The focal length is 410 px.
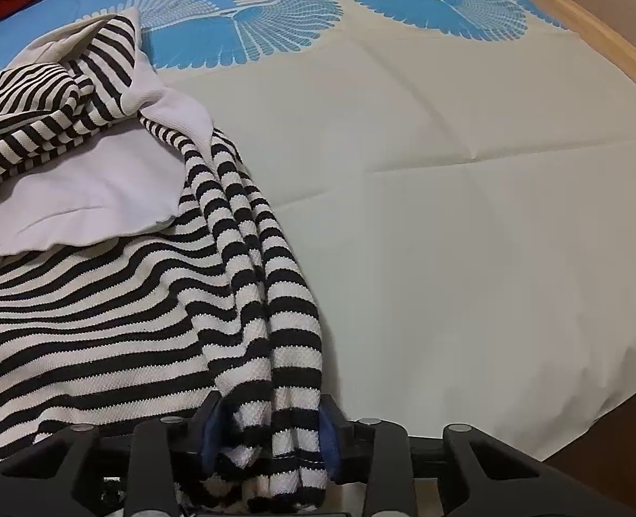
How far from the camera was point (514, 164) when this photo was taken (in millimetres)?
294

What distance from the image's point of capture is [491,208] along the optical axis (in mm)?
266

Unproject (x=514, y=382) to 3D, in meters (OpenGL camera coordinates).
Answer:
(0.109, -0.064, -0.199)

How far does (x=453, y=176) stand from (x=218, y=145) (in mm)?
162

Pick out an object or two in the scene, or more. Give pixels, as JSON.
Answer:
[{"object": "bunched striped sleeve cuff", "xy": [275, 432]}]

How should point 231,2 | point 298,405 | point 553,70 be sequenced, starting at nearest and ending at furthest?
1. point 298,405
2. point 553,70
3. point 231,2

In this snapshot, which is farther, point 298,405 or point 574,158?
point 574,158

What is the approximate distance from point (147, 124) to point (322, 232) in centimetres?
15.7

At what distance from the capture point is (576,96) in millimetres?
375

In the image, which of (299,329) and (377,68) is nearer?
(299,329)

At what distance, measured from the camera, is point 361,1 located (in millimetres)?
462

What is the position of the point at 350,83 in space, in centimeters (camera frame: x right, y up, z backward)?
(3.1, 15.6, -34.1)

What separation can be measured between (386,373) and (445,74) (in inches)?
12.01

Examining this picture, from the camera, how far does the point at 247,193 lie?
23.6cm

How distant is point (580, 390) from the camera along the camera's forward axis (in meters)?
0.197

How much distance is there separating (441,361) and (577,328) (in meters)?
0.102

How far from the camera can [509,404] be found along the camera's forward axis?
192mm

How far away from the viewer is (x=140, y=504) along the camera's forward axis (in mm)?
54
